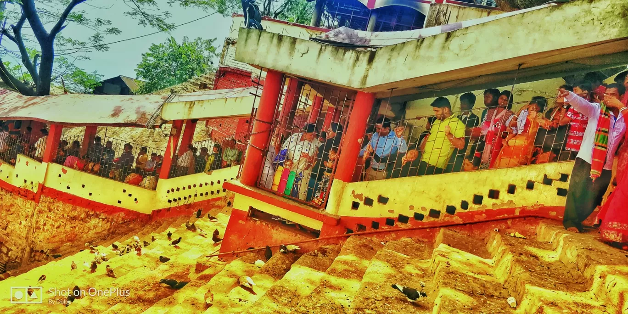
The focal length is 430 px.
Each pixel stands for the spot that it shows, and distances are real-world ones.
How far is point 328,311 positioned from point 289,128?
4520mm

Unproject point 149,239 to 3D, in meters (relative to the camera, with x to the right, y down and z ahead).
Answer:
(-3.78, 1.91, 9.98)

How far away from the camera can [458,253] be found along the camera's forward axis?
4578mm

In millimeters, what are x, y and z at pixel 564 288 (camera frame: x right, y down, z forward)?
(1993, 1045, 3445)

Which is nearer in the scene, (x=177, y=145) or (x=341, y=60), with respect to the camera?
(x=341, y=60)

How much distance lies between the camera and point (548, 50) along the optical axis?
4938mm

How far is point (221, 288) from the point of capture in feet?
16.8

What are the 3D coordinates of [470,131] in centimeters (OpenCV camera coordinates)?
(240, -39, 665)

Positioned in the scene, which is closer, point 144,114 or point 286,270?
point 286,270

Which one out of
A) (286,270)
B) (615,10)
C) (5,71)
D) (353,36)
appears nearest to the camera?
(615,10)

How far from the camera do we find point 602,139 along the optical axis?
460 cm

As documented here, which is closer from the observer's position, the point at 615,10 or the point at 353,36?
the point at 615,10

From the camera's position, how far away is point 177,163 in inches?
486

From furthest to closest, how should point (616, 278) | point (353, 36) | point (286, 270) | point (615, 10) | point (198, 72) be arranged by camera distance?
point (198, 72)
point (353, 36)
point (286, 270)
point (615, 10)
point (616, 278)

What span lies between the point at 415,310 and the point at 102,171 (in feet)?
38.6

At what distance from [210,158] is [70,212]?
462 cm

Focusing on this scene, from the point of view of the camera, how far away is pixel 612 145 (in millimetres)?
4582

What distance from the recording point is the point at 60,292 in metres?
6.84

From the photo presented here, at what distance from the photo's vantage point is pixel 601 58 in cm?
539

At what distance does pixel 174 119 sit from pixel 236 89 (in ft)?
6.17

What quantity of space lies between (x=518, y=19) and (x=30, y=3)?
17132mm

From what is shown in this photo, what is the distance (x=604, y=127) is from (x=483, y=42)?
1657mm

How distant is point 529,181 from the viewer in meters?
5.18
